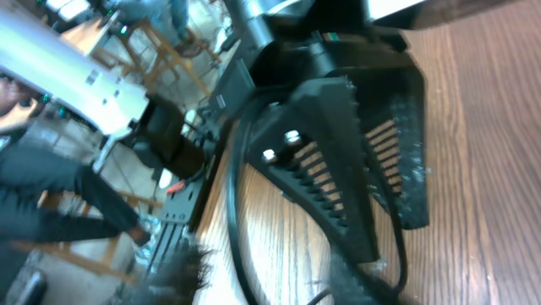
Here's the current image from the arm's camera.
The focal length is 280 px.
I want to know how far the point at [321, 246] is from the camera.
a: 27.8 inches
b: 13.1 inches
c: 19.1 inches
b: 13.1 inches
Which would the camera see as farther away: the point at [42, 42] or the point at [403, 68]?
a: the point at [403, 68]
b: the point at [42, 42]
b: the point at [42, 42]
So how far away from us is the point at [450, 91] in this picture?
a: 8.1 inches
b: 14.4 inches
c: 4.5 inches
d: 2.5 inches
b: 14.4 inches
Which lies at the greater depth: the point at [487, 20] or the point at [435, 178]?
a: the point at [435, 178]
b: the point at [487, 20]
b: the point at [487, 20]
